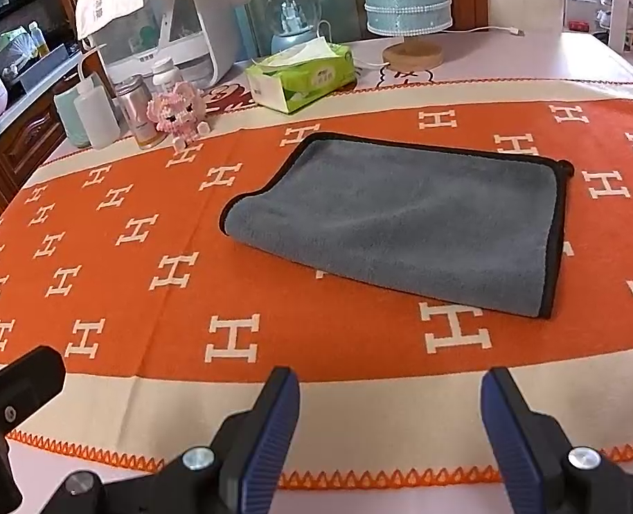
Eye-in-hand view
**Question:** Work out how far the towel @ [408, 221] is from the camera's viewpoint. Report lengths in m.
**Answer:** Roughly 0.355 m.

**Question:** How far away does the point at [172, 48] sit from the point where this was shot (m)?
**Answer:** Roughly 0.671 m.

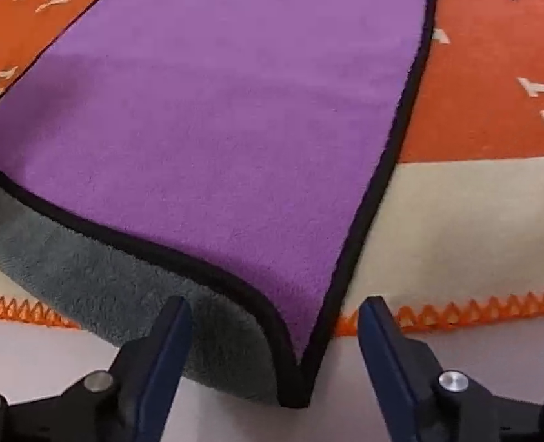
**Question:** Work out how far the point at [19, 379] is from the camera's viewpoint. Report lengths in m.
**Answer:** Roughly 0.151 m.

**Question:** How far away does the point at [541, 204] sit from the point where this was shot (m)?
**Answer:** Roughly 0.160 m.

